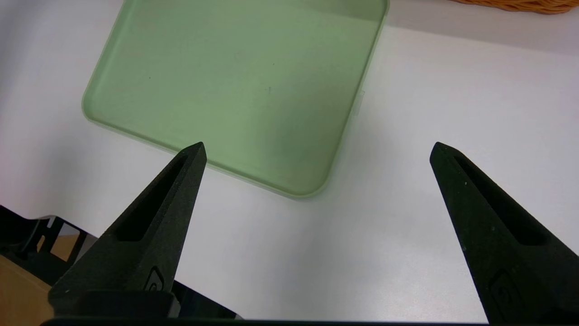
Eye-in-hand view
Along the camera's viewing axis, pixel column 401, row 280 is 28.9 centimeters out.
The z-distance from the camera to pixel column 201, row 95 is 38.8 centimeters.
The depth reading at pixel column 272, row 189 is 33.8 centimeters.
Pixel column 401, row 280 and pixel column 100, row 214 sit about 38.5 centimeters from each other.
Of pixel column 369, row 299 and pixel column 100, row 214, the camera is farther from pixel column 100, row 214.
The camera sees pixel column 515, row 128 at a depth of 29.0 centimeters.
